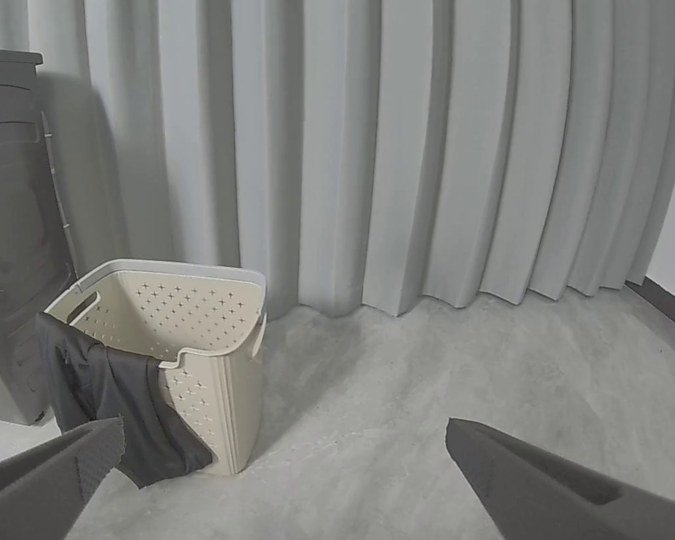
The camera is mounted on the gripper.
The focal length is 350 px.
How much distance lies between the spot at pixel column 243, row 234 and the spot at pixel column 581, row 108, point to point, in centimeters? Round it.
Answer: Around 114 centimeters, point to point.
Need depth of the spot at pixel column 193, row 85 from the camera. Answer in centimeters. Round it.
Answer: Estimated at 74 centimeters.
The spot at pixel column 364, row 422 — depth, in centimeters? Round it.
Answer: I'd estimate 78 centimeters.
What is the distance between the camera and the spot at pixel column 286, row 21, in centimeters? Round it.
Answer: 73 centimeters.
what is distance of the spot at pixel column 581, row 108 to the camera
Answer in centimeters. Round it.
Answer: 94 centimeters or so.
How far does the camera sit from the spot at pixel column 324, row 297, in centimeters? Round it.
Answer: Roughly 111 centimeters from the viewpoint.
